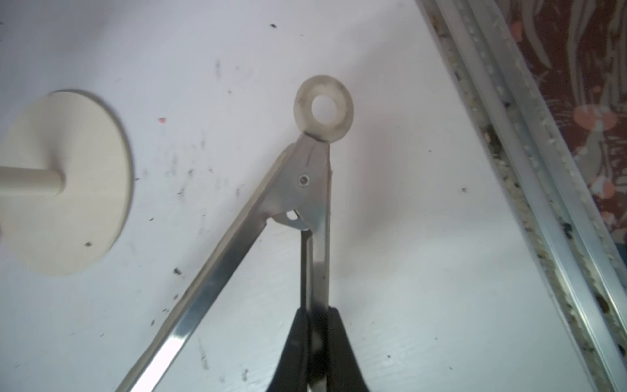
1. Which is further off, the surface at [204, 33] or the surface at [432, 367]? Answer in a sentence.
I think the surface at [204, 33].
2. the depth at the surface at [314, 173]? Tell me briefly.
About 8.3 cm from the camera.
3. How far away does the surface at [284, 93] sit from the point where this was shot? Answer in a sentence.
The depth is 15.1 cm.
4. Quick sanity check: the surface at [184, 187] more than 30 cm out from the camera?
Nope.
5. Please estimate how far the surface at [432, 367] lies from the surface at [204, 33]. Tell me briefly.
approx 26.0 cm
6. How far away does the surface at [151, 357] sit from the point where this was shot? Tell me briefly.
About 7.1 cm.
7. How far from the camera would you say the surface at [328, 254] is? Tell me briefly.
Looks like 8.5 cm.
